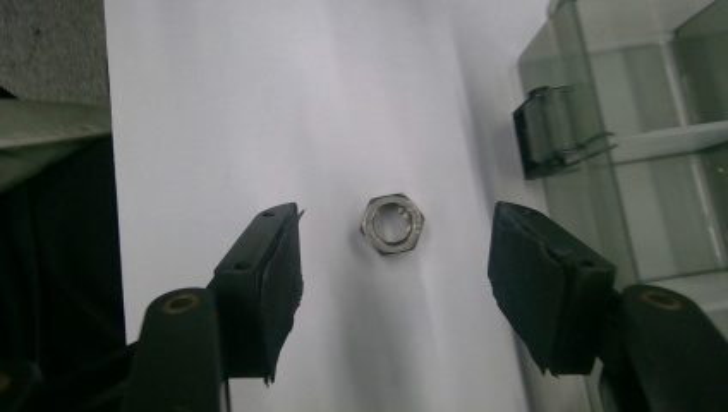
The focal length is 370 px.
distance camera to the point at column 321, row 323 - 5.5 inches
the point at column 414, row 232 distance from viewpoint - 5.3 inches
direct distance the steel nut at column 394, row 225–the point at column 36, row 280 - 9.1 inches
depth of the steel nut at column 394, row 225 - 5.7 inches
